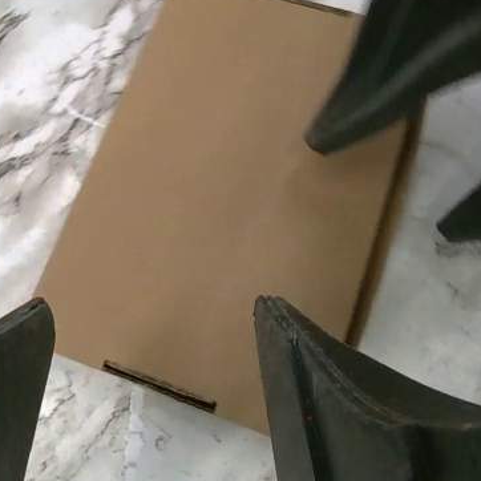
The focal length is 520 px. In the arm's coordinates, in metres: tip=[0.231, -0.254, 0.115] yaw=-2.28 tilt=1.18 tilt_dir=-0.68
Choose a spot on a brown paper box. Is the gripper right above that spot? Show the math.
Brown paper box: at (207, 209)
Going straight down, the gripper lands at: (173, 338)
Gap right in the image ≈ 0.016 m
Gap up in the image ≈ 0.056 m
Image right, in the arm's axes = (cos(yaw), sin(yaw)) = (cos(-2.28), sin(-2.28)) = (-0.651, -0.759)
Image up, in the arm's axes = (-sin(yaw), cos(yaw)) = (0.759, -0.651)
Move = gap right × image right + gap up × image up = 0.016 × (-0.651, -0.759) + 0.056 × (0.759, -0.651) = (0.032, -0.049) m
New position = tip + move = (0.231, -0.254) + (0.032, -0.049) = (0.263, -0.303) m
Distance to move = √(0.032² + (-0.049)²) = 0.059 m
Lined up (within 0.02 m)? 0.059 ≥ 0.02, so no
